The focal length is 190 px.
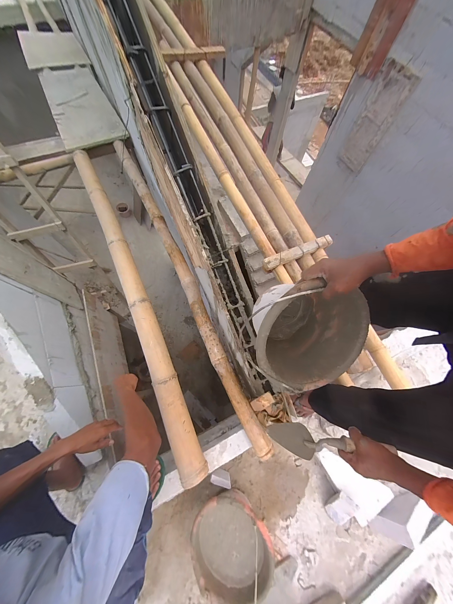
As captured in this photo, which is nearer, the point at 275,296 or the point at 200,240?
the point at 275,296

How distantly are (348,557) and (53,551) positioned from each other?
3.545 ft

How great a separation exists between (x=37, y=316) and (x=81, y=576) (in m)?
0.913

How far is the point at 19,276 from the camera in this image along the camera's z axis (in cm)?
84.3

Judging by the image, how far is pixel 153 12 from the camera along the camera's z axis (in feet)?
4.428

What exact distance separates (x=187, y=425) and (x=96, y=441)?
11.43 inches

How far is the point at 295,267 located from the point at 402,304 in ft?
1.625

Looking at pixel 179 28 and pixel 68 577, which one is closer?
pixel 68 577

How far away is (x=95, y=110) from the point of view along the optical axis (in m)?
1.261

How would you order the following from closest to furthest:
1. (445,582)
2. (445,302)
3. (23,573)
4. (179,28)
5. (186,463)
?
1. (23,573)
2. (445,302)
3. (186,463)
4. (445,582)
5. (179,28)

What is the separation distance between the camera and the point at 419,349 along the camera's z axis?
3.374ft

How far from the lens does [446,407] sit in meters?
0.418

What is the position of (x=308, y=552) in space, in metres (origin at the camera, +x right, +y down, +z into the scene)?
(0.337, 1.027, 0.797)

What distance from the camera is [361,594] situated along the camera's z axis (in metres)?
0.731

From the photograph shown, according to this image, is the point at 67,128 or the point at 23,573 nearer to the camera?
the point at 23,573

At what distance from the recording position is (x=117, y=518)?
14.20 inches

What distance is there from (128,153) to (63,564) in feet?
6.035

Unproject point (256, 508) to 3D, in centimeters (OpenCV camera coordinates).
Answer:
(13.0, 90.1, 84.9)

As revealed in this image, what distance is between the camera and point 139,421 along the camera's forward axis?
0.539 metres

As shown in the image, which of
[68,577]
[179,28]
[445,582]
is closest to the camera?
[68,577]

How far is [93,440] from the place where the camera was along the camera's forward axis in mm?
624

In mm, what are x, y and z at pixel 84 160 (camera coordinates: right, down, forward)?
(-840, -841, 1151)

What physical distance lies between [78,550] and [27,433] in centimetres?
89.9
